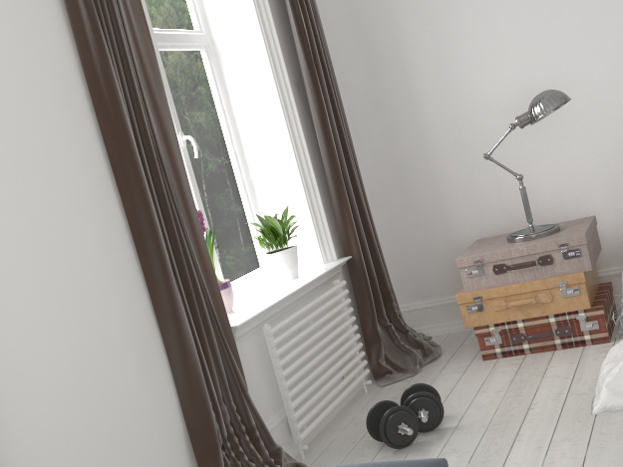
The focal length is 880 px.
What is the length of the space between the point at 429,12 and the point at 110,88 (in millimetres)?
2475

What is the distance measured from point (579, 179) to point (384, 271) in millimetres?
1183

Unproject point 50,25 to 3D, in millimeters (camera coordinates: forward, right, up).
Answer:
(2979, -871, 694)

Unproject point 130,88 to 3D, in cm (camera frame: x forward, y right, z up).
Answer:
(322, -66, 53)

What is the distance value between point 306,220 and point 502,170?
1209mm

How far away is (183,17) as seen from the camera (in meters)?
4.51

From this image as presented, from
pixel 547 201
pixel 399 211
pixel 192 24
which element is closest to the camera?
pixel 192 24

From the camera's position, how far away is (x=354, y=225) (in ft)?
15.4

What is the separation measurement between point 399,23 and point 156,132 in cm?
224

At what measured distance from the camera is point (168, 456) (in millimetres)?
3062

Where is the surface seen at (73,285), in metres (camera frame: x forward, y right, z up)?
(2.81, -0.76, -0.17)

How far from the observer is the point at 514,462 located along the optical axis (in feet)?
10.3

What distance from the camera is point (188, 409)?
10.4 ft

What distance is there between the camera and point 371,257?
487cm

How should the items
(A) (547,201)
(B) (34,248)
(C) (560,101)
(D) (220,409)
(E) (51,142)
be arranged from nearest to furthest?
(B) (34,248) < (E) (51,142) < (D) (220,409) < (C) (560,101) < (A) (547,201)

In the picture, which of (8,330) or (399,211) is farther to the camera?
(399,211)

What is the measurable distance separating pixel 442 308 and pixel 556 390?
1551 mm

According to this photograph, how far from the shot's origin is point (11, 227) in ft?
8.59

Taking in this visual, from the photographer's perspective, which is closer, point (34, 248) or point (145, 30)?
point (34, 248)

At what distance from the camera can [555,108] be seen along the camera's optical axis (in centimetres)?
447

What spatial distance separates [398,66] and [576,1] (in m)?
1.03

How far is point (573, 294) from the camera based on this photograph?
14.0ft

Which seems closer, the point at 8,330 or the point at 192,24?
the point at 8,330
